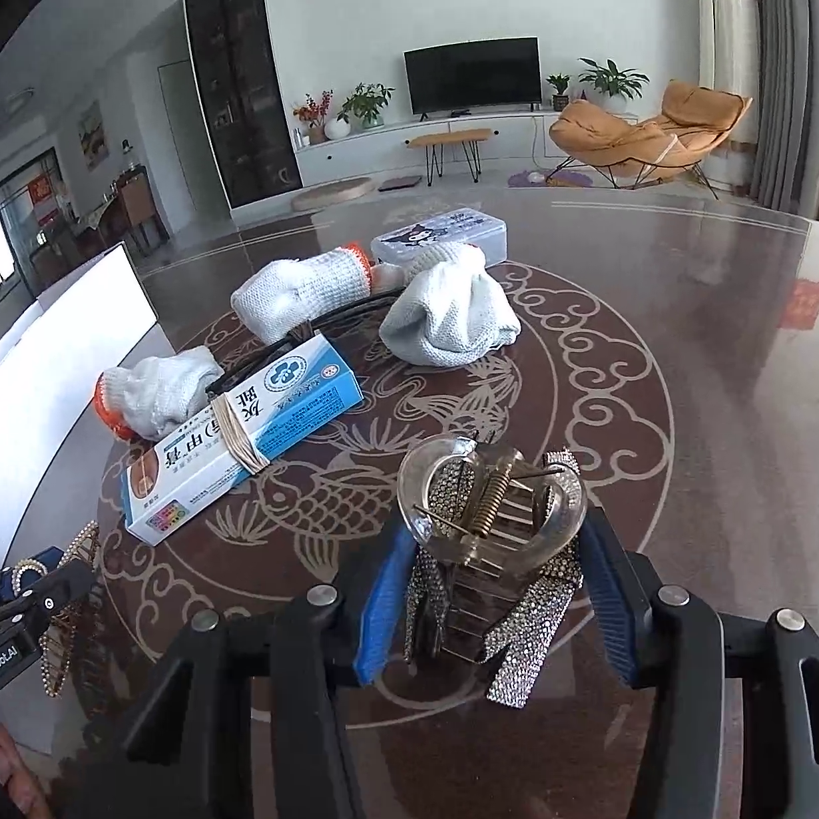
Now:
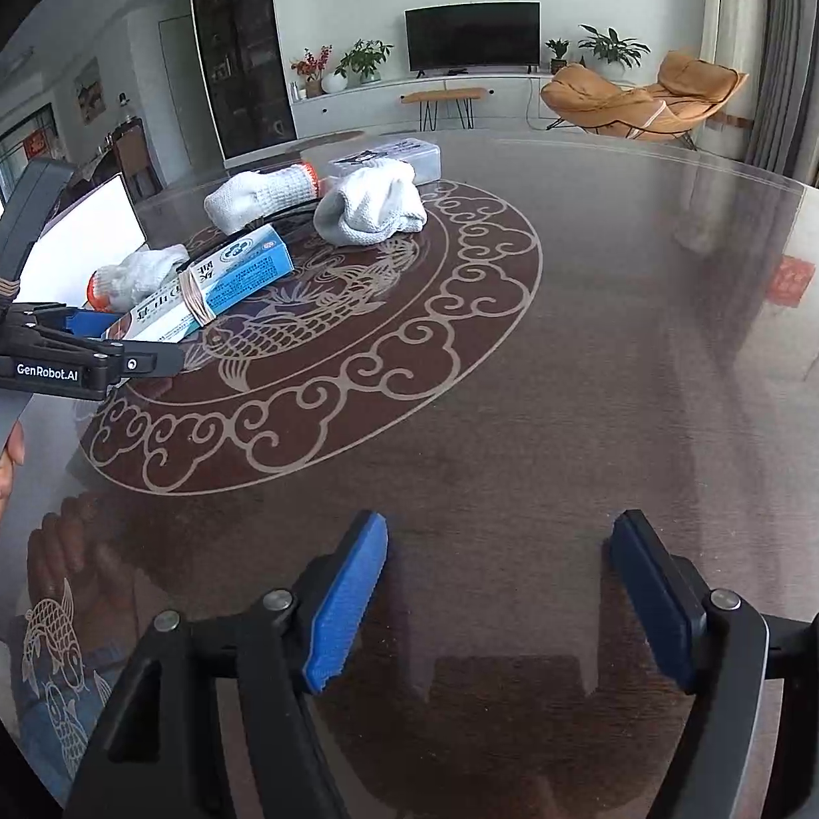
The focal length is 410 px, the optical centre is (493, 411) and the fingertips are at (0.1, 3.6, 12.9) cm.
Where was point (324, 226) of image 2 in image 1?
[395, 340]
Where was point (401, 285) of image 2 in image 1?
[516, 431]
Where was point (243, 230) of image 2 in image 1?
[287, 340]
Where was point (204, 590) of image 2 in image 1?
out of view
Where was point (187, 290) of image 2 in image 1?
[229, 432]
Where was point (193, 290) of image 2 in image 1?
[237, 434]
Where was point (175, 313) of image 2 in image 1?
[218, 465]
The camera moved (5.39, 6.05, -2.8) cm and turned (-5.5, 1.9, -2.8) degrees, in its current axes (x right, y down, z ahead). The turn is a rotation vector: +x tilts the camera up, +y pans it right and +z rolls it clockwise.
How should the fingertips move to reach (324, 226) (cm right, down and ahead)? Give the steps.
In image 1: (395, 340)
Lens distortion: too large to triangulate
Depth ≈ 22.8 cm
Right of the camera ≈ -10.8 cm
Down from the camera ≈ -11.9 cm
From the fingertips = (right, down, depth) - fingertips = (-10.8, -11.9, 22.8) - (0.1, 3.6, 12.9) = (-10.9, -15.5, 9.9) cm
Between the fingers? no
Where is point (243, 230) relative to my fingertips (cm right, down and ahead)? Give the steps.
In image 1: (287, 340)
Lens distortion: too large to triangulate
Depth ≈ 22.6 cm
Right of the camera ≈ -17.4 cm
Down from the camera ≈ -12.6 cm
From the fingertips = (right, down, depth) - fingertips = (-17.4, -12.6, 22.6) - (0.1, 3.6, 12.9) = (-17.5, -16.2, 9.7) cm
Between the fingers? no
